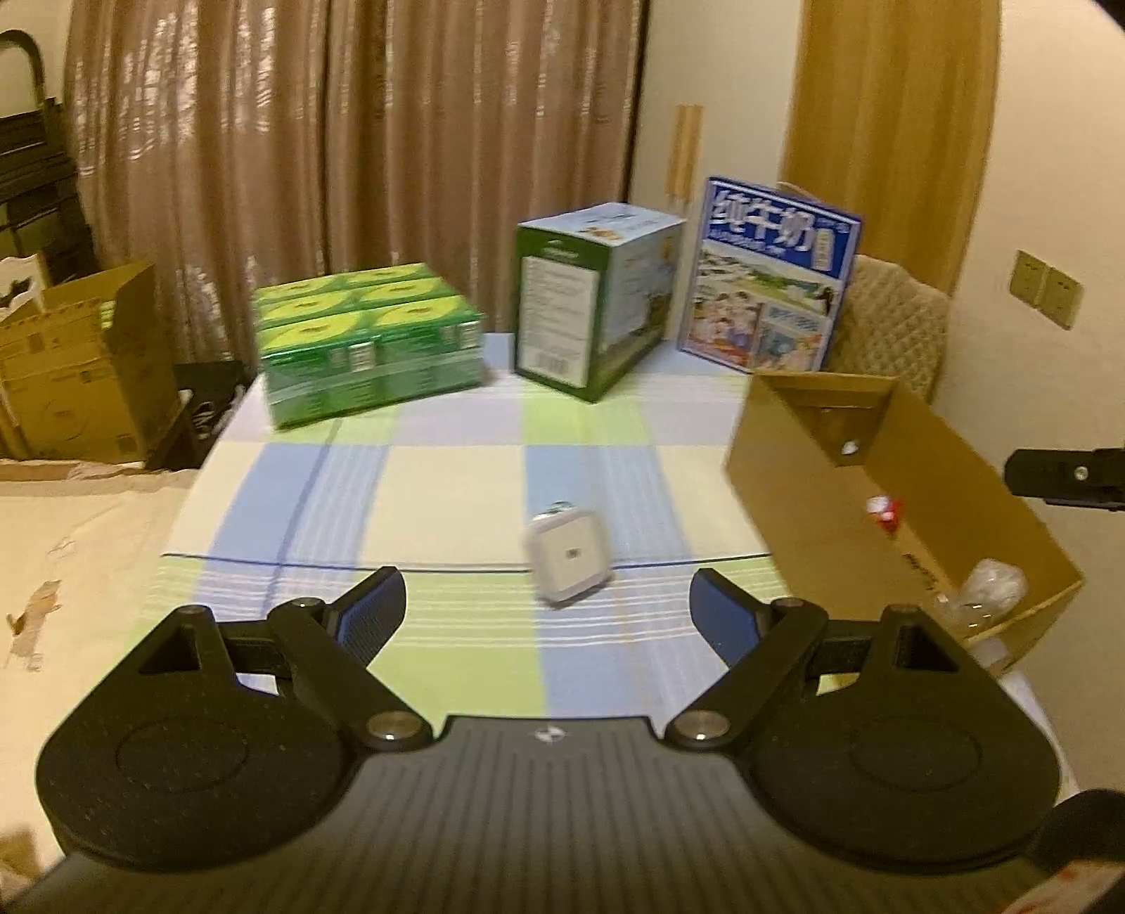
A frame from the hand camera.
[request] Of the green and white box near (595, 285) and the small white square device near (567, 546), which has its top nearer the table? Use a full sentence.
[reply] Of the green and white box near (595, 285) and the small white square device near (567, 546), the small white square device is less tall.
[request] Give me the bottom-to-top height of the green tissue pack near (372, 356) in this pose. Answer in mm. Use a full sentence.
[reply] The green tissue pack near (372, 356) stands 98 millimetres high.
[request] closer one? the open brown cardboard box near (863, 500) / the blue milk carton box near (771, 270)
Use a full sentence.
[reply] Of the open brown cardboard box near (863, 500) and the blue milk carton box near (771, 270), the camera is closer to the open brown cardboard box.
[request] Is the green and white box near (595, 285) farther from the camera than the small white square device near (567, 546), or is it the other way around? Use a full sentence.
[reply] Seen from the camera, of the green and white box near (595, 285) and the small white square device near (567, 546) the further one is the green and white box.
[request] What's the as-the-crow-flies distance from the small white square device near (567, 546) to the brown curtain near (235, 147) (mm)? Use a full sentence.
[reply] Measured point to point, the small white square device near (567, 546) and the brown curtain near (235, 147) are 1525 millimetres apart.
